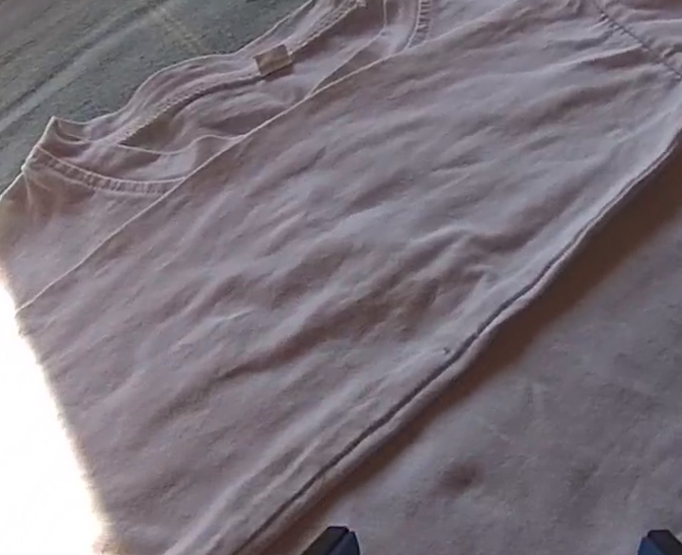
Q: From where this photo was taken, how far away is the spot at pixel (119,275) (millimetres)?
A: 279 mm
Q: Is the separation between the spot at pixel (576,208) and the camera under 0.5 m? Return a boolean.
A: True
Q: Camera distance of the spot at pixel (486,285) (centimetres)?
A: 24.1 cm
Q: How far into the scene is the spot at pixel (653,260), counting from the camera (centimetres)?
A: 23.4 cm
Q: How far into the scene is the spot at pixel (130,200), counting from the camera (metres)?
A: 0.299 m
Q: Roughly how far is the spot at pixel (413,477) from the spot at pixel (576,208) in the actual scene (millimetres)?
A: 106 mm
